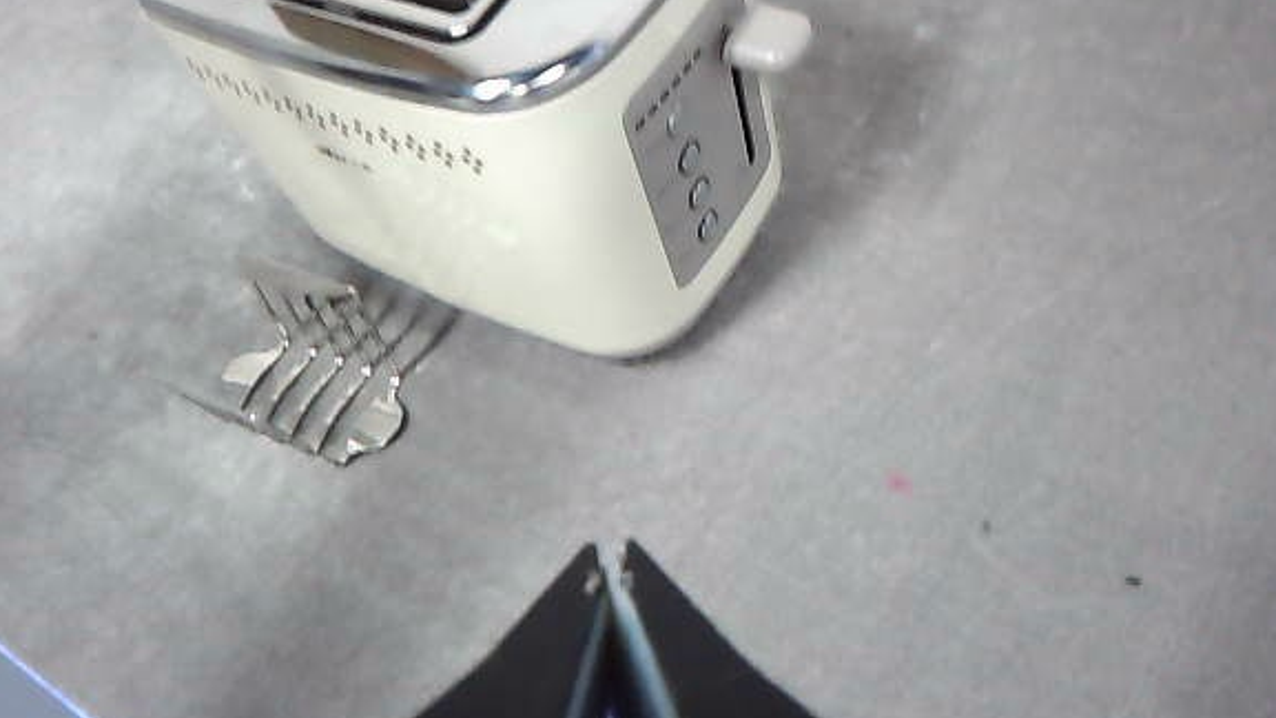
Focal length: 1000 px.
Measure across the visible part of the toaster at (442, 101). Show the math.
True size ≈ 24.5 cm
Edges: (213, 101), (769, 101)
Size in the image = 769 - 213 = 556 px
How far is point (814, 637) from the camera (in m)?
0.386
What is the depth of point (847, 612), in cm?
38.8
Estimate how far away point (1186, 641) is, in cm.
35.3
